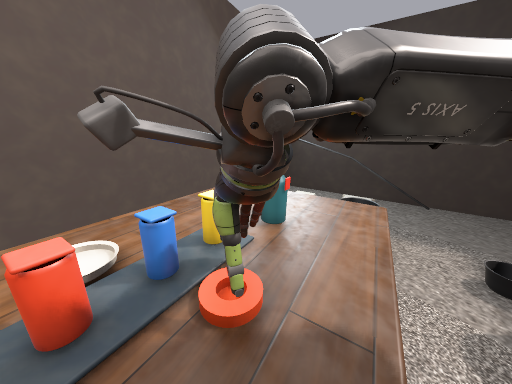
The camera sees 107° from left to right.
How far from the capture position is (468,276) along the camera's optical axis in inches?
57.94

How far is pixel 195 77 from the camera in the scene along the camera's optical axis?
2148 mm

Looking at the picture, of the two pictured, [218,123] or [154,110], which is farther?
[218,123]

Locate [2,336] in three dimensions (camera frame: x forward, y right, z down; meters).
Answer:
(0.210, -0.278, 0.159)

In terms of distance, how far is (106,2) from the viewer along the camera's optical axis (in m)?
1.403

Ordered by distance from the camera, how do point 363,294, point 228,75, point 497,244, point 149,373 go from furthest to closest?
point 497,244 → point 363,294 → point 149,373 → point 228,75

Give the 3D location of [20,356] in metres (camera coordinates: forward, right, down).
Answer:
(0.191, -0.236, 0.165)

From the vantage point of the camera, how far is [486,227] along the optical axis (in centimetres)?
231.1

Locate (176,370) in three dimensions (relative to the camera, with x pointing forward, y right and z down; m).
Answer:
(0.190, -0.079, 0.177)

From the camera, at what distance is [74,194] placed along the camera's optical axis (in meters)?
1.429

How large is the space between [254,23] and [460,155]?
12.507 ft

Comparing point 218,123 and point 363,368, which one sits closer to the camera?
point 363,368

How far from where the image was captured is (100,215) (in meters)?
1.592

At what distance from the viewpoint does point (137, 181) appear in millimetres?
1800

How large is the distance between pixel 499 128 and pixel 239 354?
30.4cm

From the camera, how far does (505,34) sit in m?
2.211

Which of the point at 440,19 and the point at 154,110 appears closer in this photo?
the point at 154,110

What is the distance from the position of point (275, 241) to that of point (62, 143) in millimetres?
1717

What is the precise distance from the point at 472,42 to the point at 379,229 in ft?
1.497

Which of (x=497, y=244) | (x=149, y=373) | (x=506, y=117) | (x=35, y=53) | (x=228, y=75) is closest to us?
(x=228, y=75)

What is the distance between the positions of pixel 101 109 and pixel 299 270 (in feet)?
1.100

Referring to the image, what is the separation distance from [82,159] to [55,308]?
1.705 meters

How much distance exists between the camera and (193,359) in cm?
19.9
